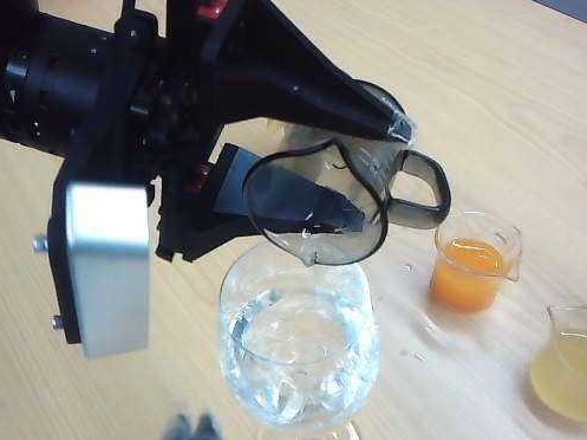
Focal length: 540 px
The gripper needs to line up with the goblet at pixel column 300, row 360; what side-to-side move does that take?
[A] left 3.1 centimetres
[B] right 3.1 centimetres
B

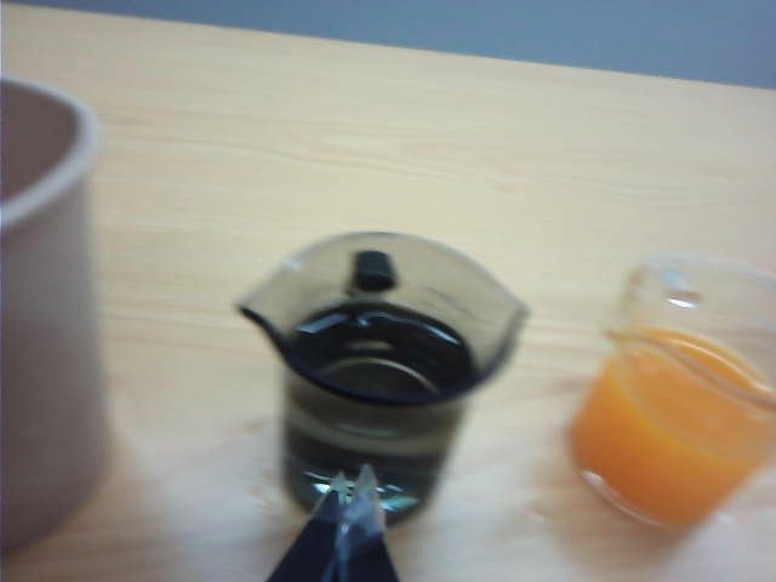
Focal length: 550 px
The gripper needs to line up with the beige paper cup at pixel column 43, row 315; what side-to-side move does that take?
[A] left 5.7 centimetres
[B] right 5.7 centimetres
A

